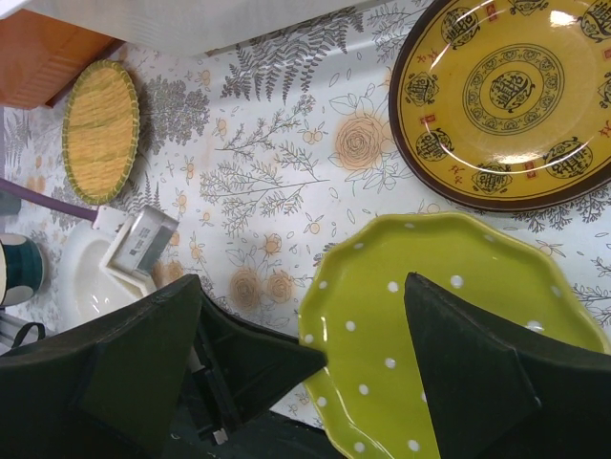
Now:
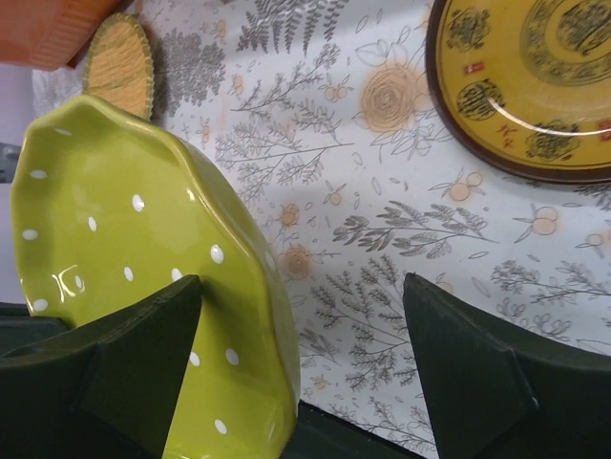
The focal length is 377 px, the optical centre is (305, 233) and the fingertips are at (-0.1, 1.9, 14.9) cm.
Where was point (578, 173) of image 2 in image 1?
[512, 203]
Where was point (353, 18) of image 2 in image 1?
[326, 74]
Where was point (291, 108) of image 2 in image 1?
[272, 149]
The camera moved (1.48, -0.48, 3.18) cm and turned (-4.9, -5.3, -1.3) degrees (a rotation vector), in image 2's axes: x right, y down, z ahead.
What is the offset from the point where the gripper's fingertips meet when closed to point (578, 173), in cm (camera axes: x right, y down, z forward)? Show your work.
Same point in image 1: (512, 203)
Lens distortion: small, but the shift is too small to rely on once the turn is undone
Estimated depth ≈ 17.4 cm
Right of the camera ≈ 12.8 cm
Down from the camera ≈ -2.8 cm
From the fingertips = (right, down, depth) - fingertips = (12.8, -2.8, 17.4) - (-0.1, 1.9, 14.9) = (12.9, -4.7, 2.5) cm
If I closed now, would that point be between the fingertips? no
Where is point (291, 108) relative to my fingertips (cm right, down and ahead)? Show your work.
Same point in image 1: (272, 149)
Lens distortion: small
With the camera's turn undone = (272, 149) rotated by (4.9, 5.3, 1.3) degrees = (309, 114)
Parallax in x = 309 - 291 = 18 px
Pixels from centre = 309 - 305 = 4 px
Depth = (focal length * move right - pixels from centre * move ahead) / parallax = (377 * 1.48 - 4 * 3.18) / 18 = (557.96 - 12.72) / 18 = 545.24 / 18 = 30.3 cm
Right of the camera = (x - centre x) * depth / focal length = (291 - 305) * 30.3 / 377 = -1.1 cm
Down from the camera = (y - centre y) * depth / focal length = (108 - 233) * 30.3 / 377 = -10.0 cm
From the fingertips = (right, down, depth) - fingertips = (-1.1, -10.0, 30.3) - (-0.1, 1.9, 14.9) = (-1.0, -11.9, 15.4) cm
If I closed now, would that point be between the fingertips? no
